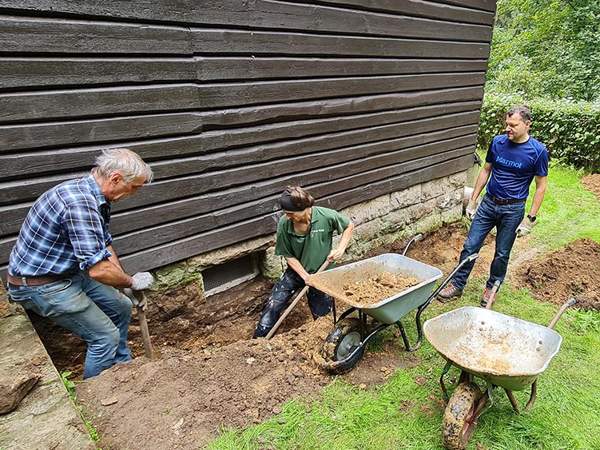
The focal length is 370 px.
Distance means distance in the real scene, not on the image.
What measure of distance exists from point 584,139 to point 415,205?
615cm

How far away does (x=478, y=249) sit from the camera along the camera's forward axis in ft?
13.6

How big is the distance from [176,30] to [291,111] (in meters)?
1.32

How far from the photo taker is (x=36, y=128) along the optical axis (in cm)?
260

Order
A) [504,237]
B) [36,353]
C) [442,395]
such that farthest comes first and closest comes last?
[504,237] → [442,395] → [36,353]

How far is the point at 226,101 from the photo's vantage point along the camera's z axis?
3416mm

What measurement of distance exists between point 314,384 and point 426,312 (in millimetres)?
1807

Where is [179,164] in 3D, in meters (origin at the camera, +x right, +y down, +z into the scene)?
(-1.06, -0.53, 3.28)

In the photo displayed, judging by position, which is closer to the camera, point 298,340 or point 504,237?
point 298,340

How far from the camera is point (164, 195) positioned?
3.26m

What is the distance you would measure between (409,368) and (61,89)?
11.3ft

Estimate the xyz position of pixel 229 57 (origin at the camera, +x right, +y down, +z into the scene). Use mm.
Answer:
(-628, -1500, 3350)

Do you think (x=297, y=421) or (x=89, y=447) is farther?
(x=297, y=421)

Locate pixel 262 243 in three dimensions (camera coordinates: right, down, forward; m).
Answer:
(-0.41, 0.20, 4.12)

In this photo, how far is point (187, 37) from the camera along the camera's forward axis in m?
3.08

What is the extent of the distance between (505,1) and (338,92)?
24.7 m

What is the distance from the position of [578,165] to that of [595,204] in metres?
2.90

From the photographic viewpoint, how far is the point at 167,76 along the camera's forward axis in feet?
10.0

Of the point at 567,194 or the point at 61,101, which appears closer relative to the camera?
the point at 61,101

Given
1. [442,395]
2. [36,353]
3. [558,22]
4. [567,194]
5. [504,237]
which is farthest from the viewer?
[558,22]

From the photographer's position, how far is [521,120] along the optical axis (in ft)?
11.6

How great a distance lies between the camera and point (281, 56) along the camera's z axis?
3697mm

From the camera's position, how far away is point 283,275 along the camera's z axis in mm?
3809
